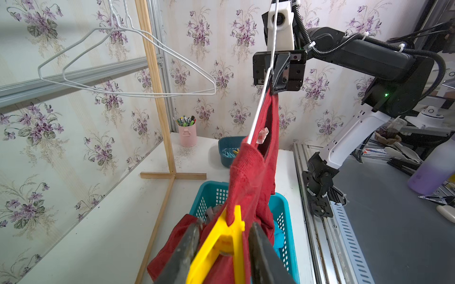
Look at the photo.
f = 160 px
Prompt: With fingertips that can travel 90 cm in a straight line, would the gripper fail to reach the teal basket at (212, 194)?
Response: no

Prompt: If the teal basket at (212, 194) stays put, does the yellow clothespin at (223, 240) need a nudge closer to the camera or farther from the camera to meet it?
Response: farther

